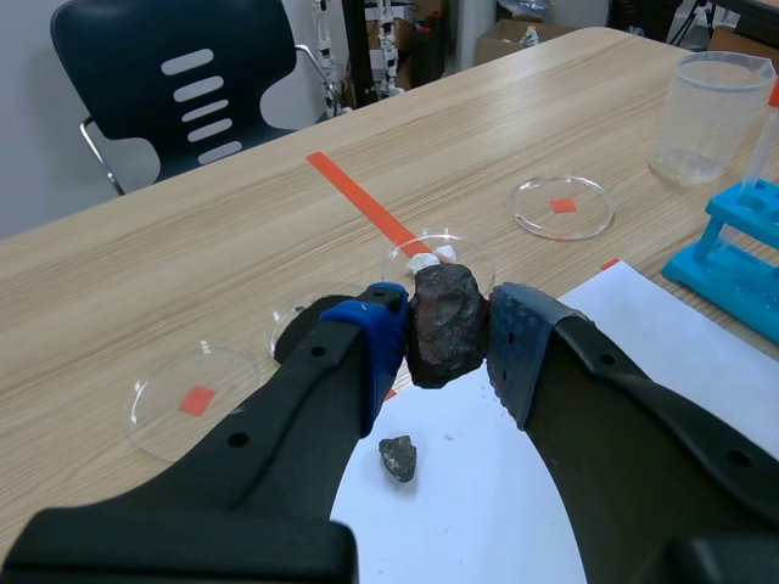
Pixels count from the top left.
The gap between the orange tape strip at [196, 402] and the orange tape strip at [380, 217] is 19.2 cm.
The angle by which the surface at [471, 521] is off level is 0 deg.
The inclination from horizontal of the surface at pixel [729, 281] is 1 deg.
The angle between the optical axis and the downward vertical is 44 deg.
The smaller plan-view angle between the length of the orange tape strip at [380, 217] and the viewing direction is 29 deg.
